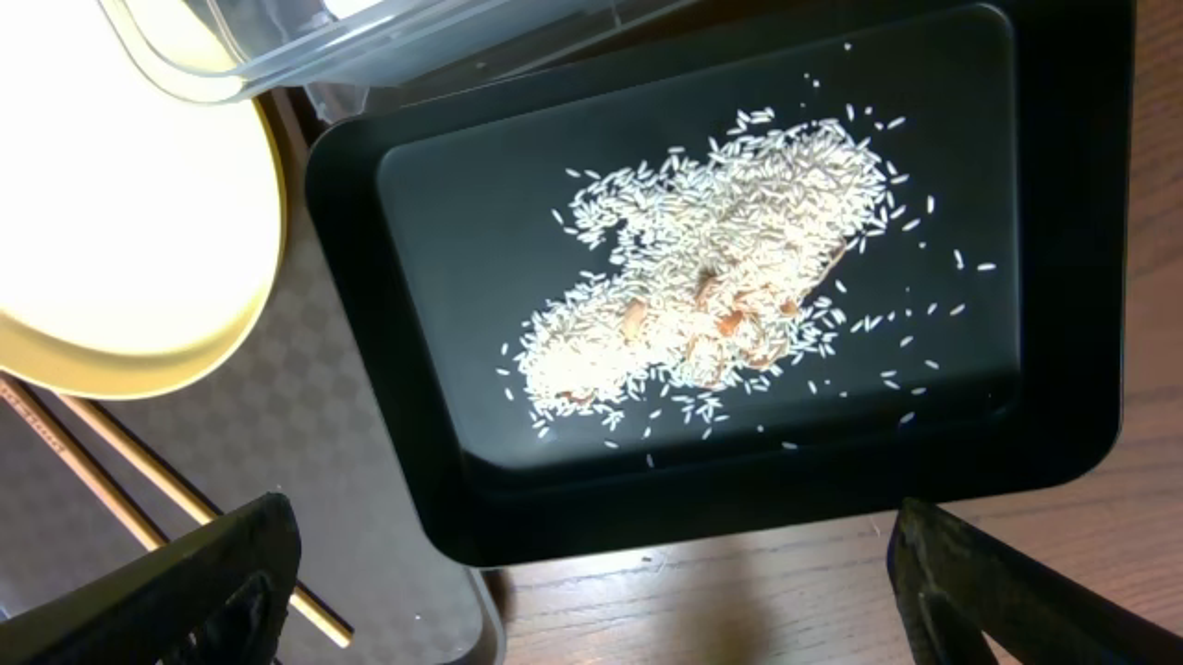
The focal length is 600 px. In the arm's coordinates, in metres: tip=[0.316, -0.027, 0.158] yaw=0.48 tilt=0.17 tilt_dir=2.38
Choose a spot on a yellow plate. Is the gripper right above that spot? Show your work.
Yellow plate: at (141, 200)
Going straight down, the gripper lands at: (609, 309)
Offset right in the picture ≈ -0.203 m
Offset up in the picture ≈ 0.044 m
Picture right, in the arm's axes = (cos(yaw), sin(yaw)) = (cos(0.48), sin(0.48)) = (0.887, 0.462)
Picture up, in the arm's axes = (-sin(yaw), cos(yaw)) = (-0.462, 0.887)
Move = offset right × picture right + offset up × picture up = -0.203 × (0.887, 0.462) + 0.044 × (-0.462, 0.887) = (-0.200, -0.055) m
Goal = tip + move = (0.316, -0.027) + (-0.200, -0.055) = (0.116, -0.082) m
Length of the move = √((-0.200)² + (-0.055)²) = 0.207 m
Lined up (within 0.02 m)? 0.207 ≥ 0.02, so no
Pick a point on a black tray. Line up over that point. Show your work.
Black tray: at (437, 178)
Going straight down, the gripper lands at: (609, 309)
Offset right in the picture ≈ -0.070 m
Offset up in the picture ≈ 0.053 m
Picture right, in the arm's axes = (cos(yaw), sin(yaw)) = (cos(0.48), sin(0.48)) = (0.887, 0.462)
Picture up, in the arm's axes = (-sin(yaw), cos(yaw)) = (-0.462, 0.887)
Move = offset right × picture right + offset up × picture up = -0.070 × (0.887, 0.462) + 0.053 × (-0.462, 0.887) = (-0.087, 0.015) m
Goal = tip + move = (0.316, -0.027) + (-0.087, 0.015) = (0.229, -0.012) m
Length of the move = √((-0.087)² + 0.015²) = 0.088 m
Lined up before the move (within 0.02 m)? 0.088 ≥ 0.02, so no
